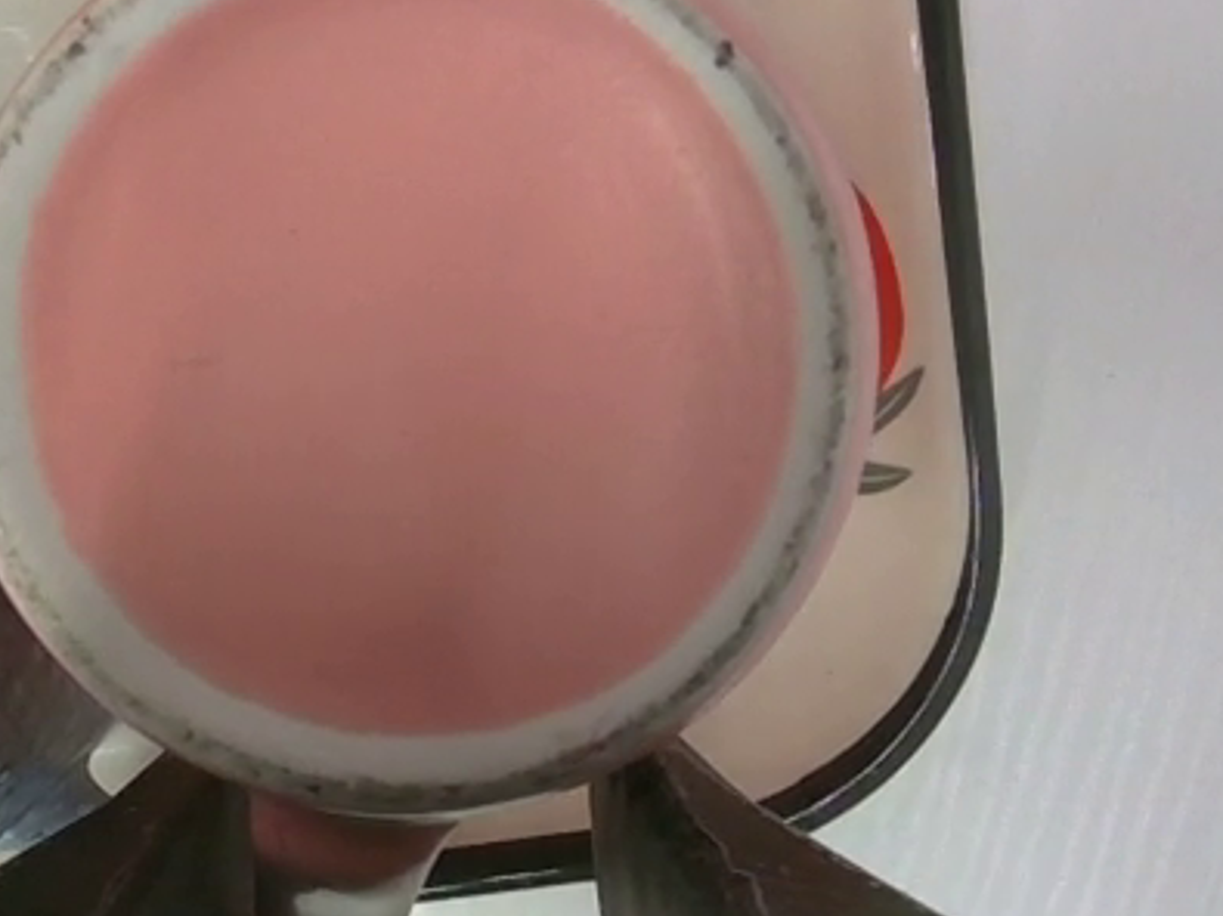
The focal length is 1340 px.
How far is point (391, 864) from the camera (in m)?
0.114
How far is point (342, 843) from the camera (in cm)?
11.1
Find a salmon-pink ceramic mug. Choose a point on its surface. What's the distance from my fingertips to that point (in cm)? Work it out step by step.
Where the fingertips would meet: at (428, 718), depth ≈ 15.0 cm
Salmon-pink ceramic mug: at (407, 329), depth ≈ 8.4 cm
Ahead = object depth - fingertip depth = 8.4 - 15.0 = -6.6 cm
Right of the fingertips ≈ -0.1 cm
Down from the fingertips ≈ -3.2 cm
Total distance = √(ahead² + right² + down²) = √((-6.6)² + (-0.1)² + (-3.2)²) = 7.3 cm
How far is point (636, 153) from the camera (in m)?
0.082
